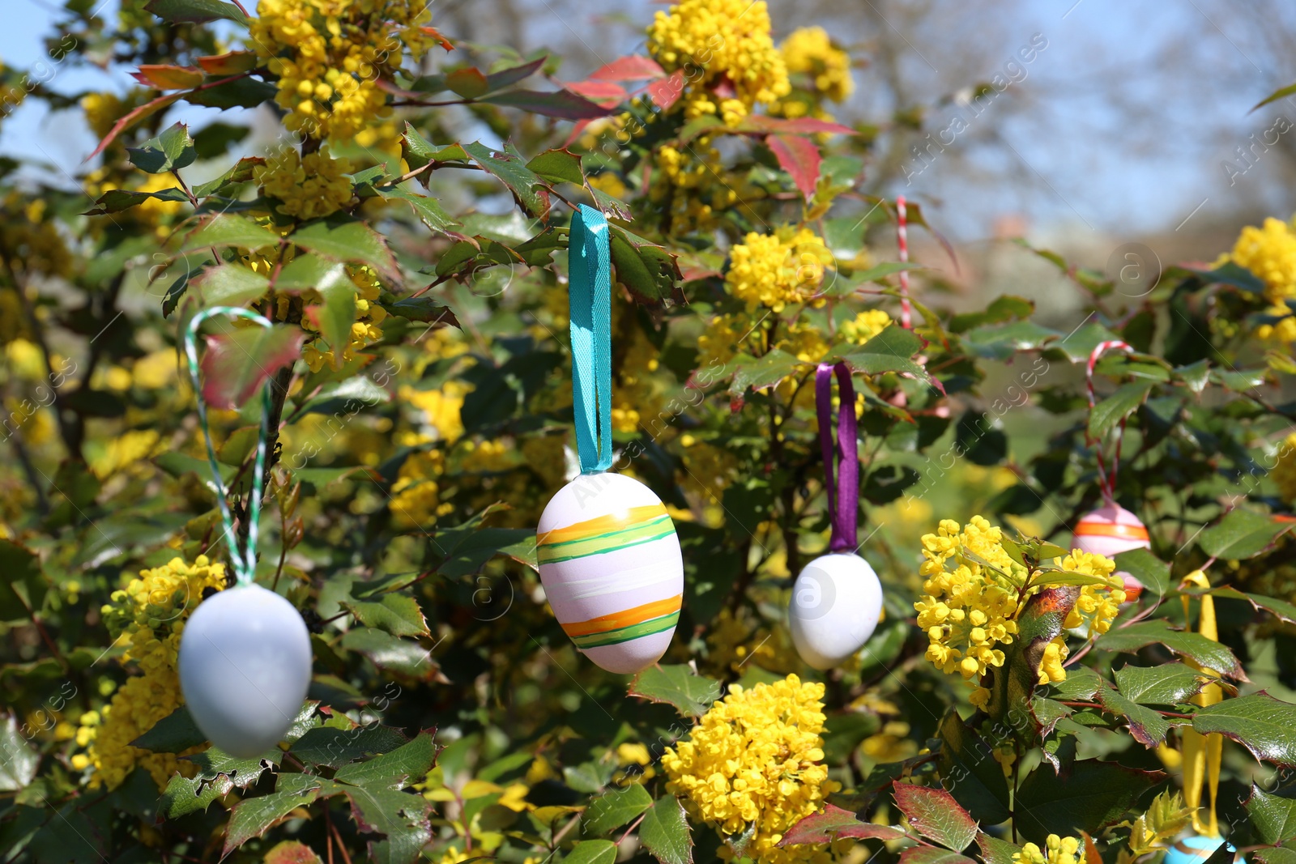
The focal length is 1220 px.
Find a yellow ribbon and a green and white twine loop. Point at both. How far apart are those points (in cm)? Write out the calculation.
Yellow ribbon: pixel (1195, 741), depth ≈ 45.6 cm
Green and white twine loop: pixel (259, 466), depth ≈ 33.3 cm
Difference in the image plane ≈ 32.8 cm
Depth difference = 45.6 - 33.3 = 12.3 cm
Distance = √(difference in the image plane² + depth difference²) = √(32.8² + 12.3²) = 35.0 cm
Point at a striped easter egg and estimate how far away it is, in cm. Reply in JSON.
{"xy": [611, 570], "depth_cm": 39.1}
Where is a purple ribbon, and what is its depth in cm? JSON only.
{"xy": [846, 451], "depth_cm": 46.6}
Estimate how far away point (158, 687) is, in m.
0.46
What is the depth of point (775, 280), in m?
0.50
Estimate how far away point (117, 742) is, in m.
0.47
